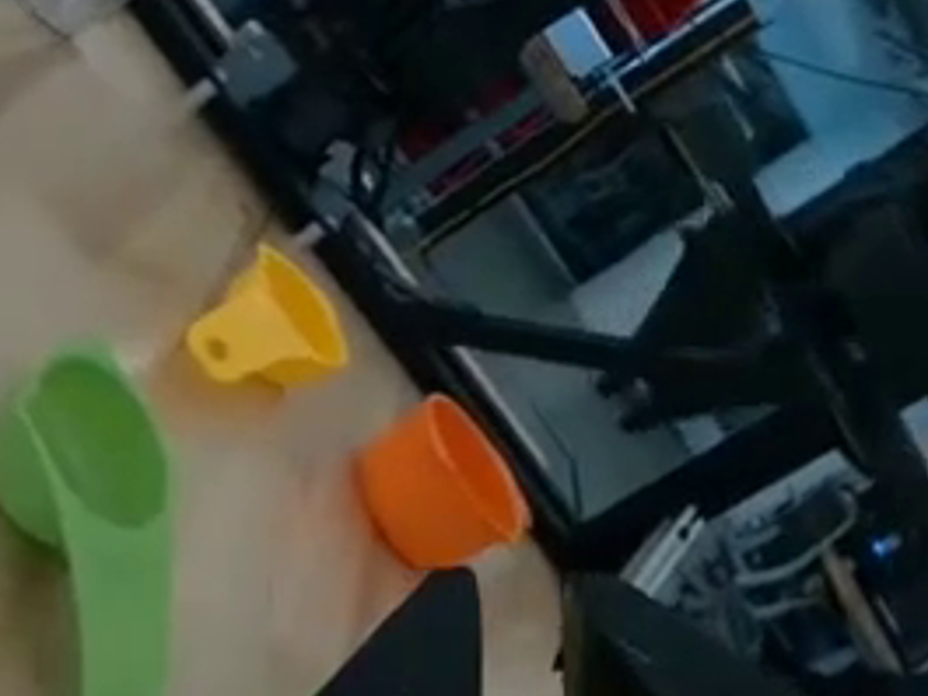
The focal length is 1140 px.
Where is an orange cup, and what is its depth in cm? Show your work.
Location: (442, 498)
Endpoints: (391, 429), (482, 549)
Size in pixels = √((482 − 391)² + (549 − 429)²) = 151 px
Real size ≈ 7.8 cm
Distance = focal length × real size ÷ size in pixels = 1140 × 7.8 ÷ 151 = 58.9 cm
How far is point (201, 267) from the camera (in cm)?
55.9
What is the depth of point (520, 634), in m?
0.683
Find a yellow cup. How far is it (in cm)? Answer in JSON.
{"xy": [271, 334], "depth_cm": 50.5}
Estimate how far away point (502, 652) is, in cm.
64.2
